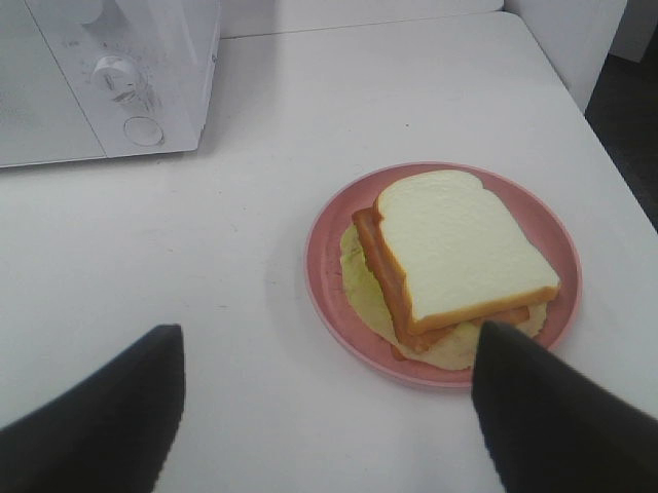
<question>Distance of the sandwich @ <452, 261> from the lens?
Options: 109 millimetres | 370 millimetres | 201 millimetres</question>
<answer>370 millimetres</answer>
<question>Say the depth of the surface at <73, 392>.
Options: 50 millimetres | 30 millimetres | 84 millimetres</question>
<answer>84 millimetres</answer>
<question>How far does the surface at <291, 261> lie from the point of view of this shot?
Options: 444 millimetres | 215 millimetres</question>
<answer>444 millimetres</answer>
<question>Guess how far the surface at <550, 51> is from the lens.
Options: 293 millimetres | 617 millimetres | 1297 millimetres | 140 millimetres</question>
<answer>617 millimetres</answer>
<question>From where this photo was taken, how far away is the surface at <553, 257>?
Options: 653 millimetres | 402 millimetres</question>
<answer>402 millimetres</answer>
